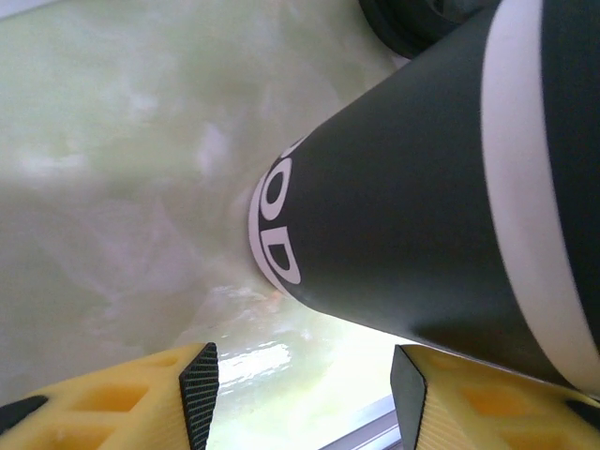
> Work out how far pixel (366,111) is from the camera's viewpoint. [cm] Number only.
7.5
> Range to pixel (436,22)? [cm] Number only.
14.8
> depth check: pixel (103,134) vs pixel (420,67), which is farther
pixel (103,134)
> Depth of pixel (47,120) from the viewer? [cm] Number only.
10.2
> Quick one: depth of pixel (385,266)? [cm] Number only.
6.6
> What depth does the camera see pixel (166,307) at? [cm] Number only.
11.7
